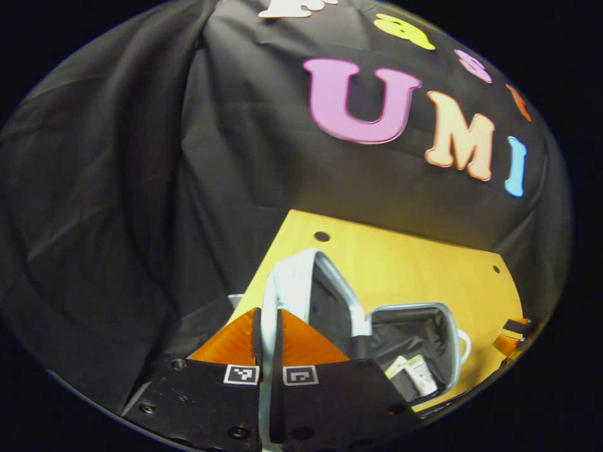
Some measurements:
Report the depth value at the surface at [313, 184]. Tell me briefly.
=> 63.9 centimetres, roughly.
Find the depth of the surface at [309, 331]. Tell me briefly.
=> About 10.6 centimetres.
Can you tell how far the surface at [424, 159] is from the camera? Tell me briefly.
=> That's 50.1 centimetres.
